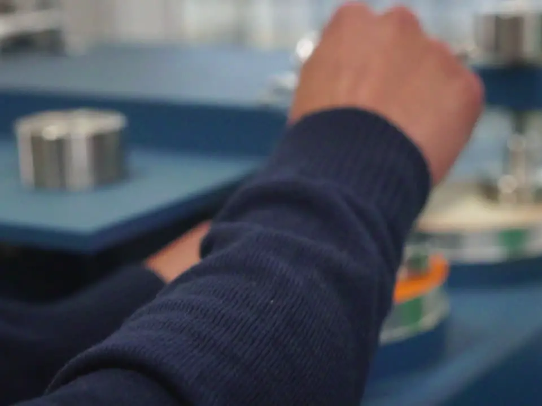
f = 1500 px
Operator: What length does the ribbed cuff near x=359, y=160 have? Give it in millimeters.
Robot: 94 millimetres
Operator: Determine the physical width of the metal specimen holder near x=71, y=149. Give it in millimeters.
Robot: 80 millimetres
